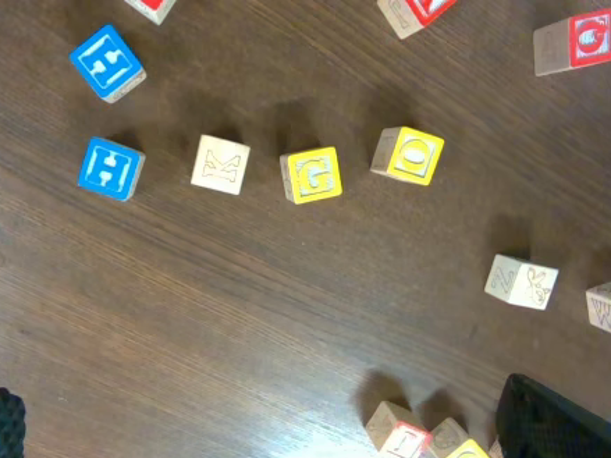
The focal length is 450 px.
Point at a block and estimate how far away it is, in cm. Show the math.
Position in the image: (105, 61)
Edges: (87, 82), (130, 48)
Apparent size = √((130 - 87)² + (82 - 48)²) = 55 px
Physical size ≈ 3.1 cm
Distance from the camera = focal length · physical size / apparent size = 450 · 3.1 / 55 = 25.4 cm
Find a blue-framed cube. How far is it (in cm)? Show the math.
Position in the image: (112, 164)
Edges: (83, 160), (137, 178)
Apparent size = √((137 - 83)² + (178 - 160)²) = 57 px
Physical size ≈ 3.3 cm
Distance from the camera = focal length · physical size / apparent size = 450 · 3.3 / 57 = 26.1 cm
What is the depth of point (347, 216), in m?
0.320
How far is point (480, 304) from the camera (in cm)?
34.5
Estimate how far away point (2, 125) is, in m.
0.284
